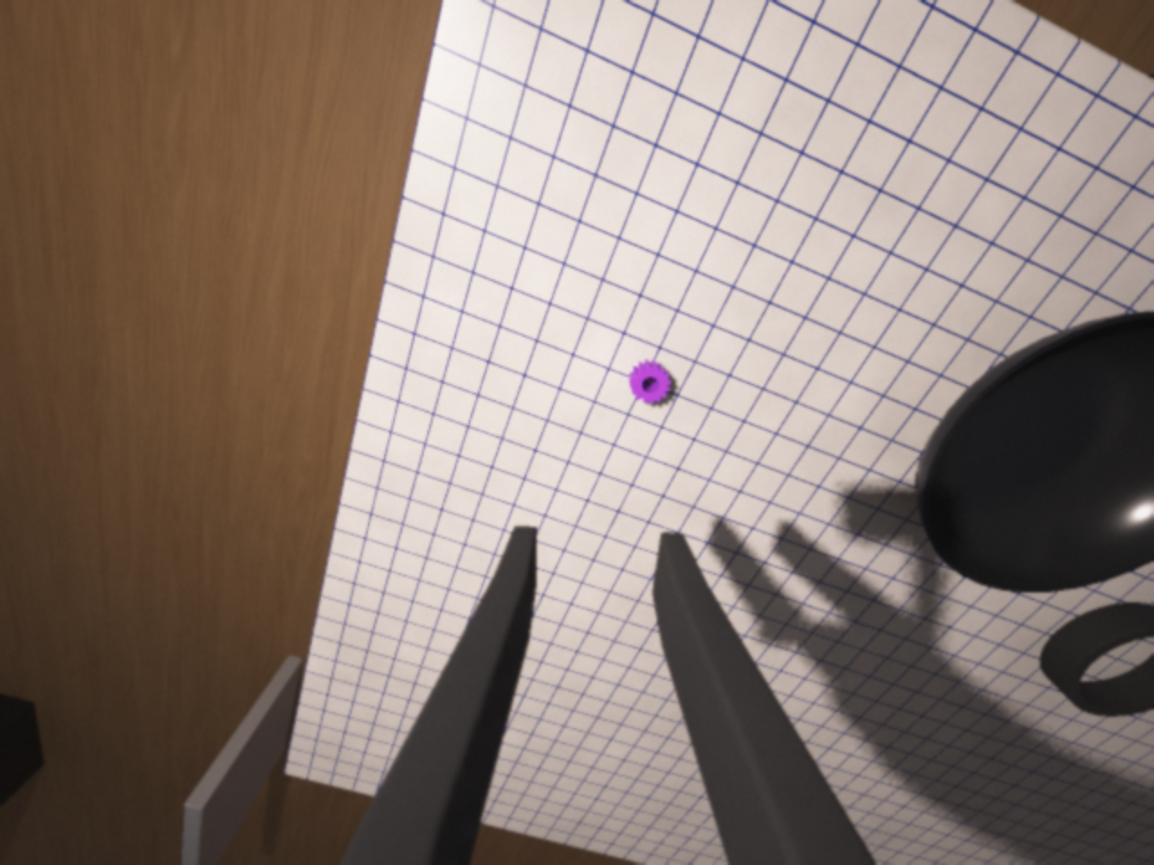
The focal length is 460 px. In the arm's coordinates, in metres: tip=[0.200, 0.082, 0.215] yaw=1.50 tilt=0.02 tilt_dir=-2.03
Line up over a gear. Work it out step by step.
Gear: pixel (655, 386)
Where the gripper would land: (595, 368)
Gap right in the picture ≈ 0.036 m
Gap up in the picture ≈ -0.007 m
Picture right, in the arm's axes = (cos(yaw), sin(yaw)) = (cos(1.50), sin(1.50)) = (0.071, 0.997)
Picture up, in the arm's axes = (-sin(yaw), cos(yaw)) = (-0.997, 0.071)
Move = gap right × picture right + gap up × picture up = 0.036 × (0.071, 0.997) + (-0.007) × (-0.997, 0.071) = (0.010, 0.035) m
New position = tip + move = (0.200, 0.082) + (0.010, 0.035) = (0.210, 0.117) m
Distance to move = √(0.010² + 0.035²) = 0.036 m
Lined up already (within 0.02 m)? 0.036 ≥ 0.02, so no
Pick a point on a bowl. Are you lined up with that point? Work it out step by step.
Bowl: pixel (1048, 464)
Where the gripper would land: (595, 368)
Gap right in the picture ≈ 0.287 m
Gap up in the picture ≈ -0.045 m
Picture right, in the arm's axes = (cos(yaw), sin(yaw)) = (cos(1.50), sin(1.50)) = (0.071, 0.997)
Picture up, in the arm's axes = (-sin(yaw), cos(yaw)) = (-0.997, 0.071)
Move = gap right × picture right + gap up × picture up = 0.287 × (0.071, 0.997) + (-0.045) × (-0.997, 0.071) = (0.065, 0.283) m
New position = tip + move = (0.200, 0.082) + (0.065, 0.283) = (0.265, 0.365) m
Distance to move = √(0.065² + 0.283²) = 0.290 m
Lined up (within 0.02 m)? 0.290 ≥ 0.02, so no
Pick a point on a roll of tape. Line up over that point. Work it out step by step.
Roll of tape: pixel (1089, 644)
Where the gripper would land: (595, 368)
Gap right in the picture ≈ 0.364 m
Gap up in the picture ≈ -0.179 m
Picture right, in the arm's axes = (cos(yaw), sin(yaw)) = (cos(1.50), sin(1.50)) = (0.071, 0.997)
Picture up, in the arm's axes = (-sin(yaw), cos(yaw)) = (-0.997, 0.071)
Move = gap right × picture right + gap up × picture up = 0.364 × (0.071, 0.997) + (-0.179) × (-0.997, 0.071) = (0.204, 0.350) m
New position = tip + move = (0.200, 0.082) + (0.204, 0.350) = (0.404, 0.432) m
Distance to move = √(0.204² + 0.350²) = 0.405 m
Lined up already (within 0.02 m)? 0.405 ≥ 0.02, so no
